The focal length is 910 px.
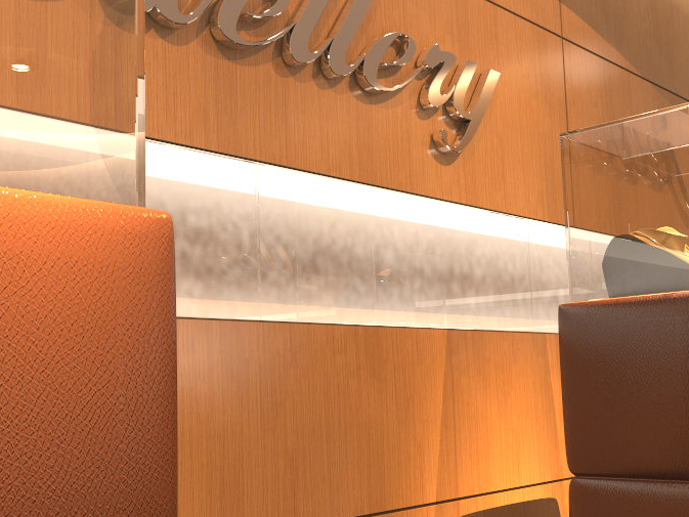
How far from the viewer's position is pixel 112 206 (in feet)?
3.45

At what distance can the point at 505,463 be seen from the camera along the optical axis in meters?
2.91

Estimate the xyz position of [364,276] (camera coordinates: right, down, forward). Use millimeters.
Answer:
(58, 52, 2544)

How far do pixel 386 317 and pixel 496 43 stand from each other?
1158 mm

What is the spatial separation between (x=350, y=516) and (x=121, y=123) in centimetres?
155

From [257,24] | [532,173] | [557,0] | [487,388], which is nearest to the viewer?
[257,24]

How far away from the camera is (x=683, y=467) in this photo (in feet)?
7.50

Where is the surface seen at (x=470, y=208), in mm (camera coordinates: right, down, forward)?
(410, -163, 2947)

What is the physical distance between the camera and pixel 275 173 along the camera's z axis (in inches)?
92.5

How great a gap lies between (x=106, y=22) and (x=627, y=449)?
6.01ft

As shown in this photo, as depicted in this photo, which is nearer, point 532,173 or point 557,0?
point 532,173

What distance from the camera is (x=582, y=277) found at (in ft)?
8.44

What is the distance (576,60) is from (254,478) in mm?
2229

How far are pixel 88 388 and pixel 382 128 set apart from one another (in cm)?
180

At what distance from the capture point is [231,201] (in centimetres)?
223

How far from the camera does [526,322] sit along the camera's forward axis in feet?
10.2

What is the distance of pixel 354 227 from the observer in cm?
254

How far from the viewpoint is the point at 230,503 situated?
2.11 m

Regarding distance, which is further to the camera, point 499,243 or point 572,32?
point 572,32

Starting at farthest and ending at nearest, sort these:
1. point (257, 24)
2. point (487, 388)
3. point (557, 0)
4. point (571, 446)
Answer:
point (557, 0), point (487, 388), point (571, 446), point (257, 24)

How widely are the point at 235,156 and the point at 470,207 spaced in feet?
3.18

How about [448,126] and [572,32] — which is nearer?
[448,126]

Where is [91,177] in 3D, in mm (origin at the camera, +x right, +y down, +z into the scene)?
(-295, -94, 1072)
